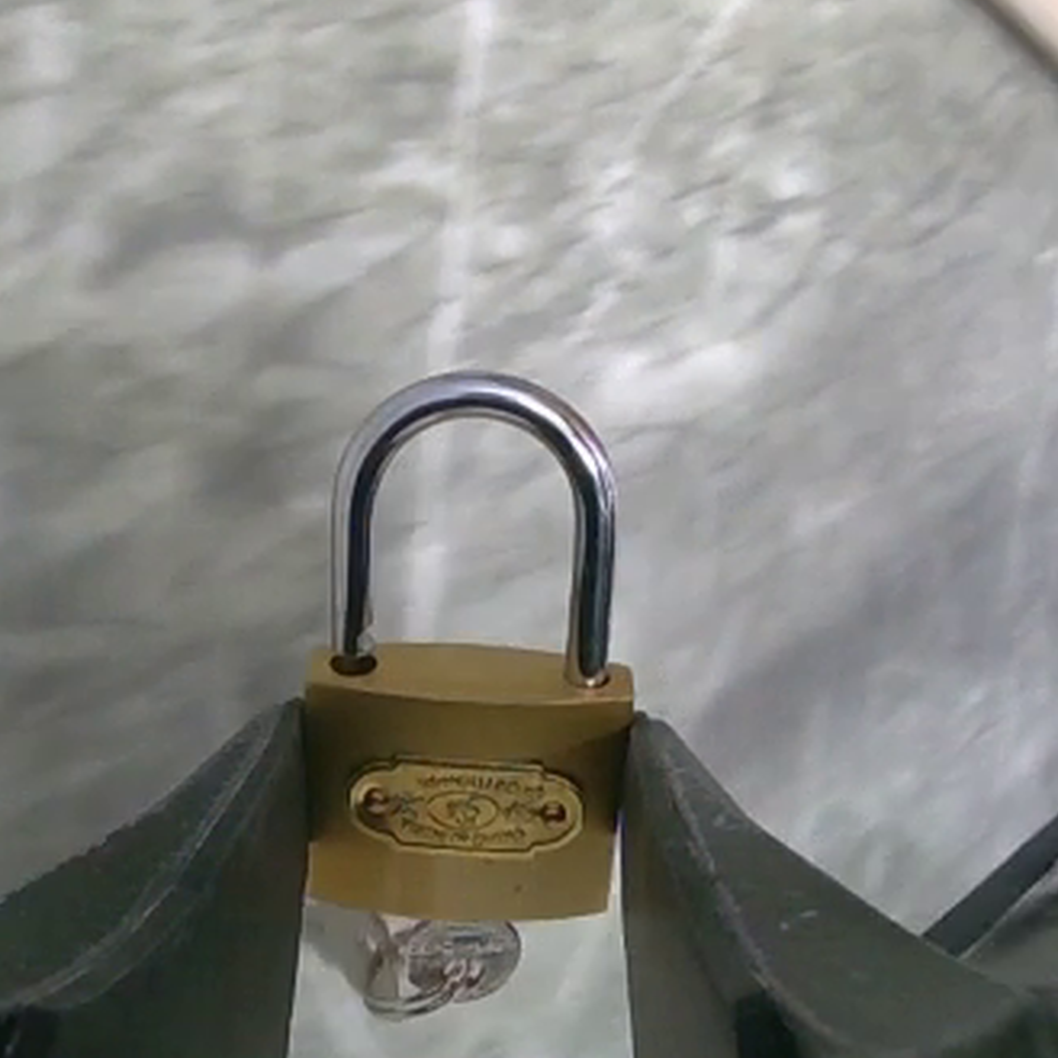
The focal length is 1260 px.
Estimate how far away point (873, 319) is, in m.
0.312
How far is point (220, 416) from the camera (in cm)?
19.6
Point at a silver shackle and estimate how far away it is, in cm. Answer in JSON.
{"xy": [461, 393], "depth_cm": 12.9}
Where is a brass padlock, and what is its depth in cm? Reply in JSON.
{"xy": [461, 760], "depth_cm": 14.0}
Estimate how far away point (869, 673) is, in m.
0.324
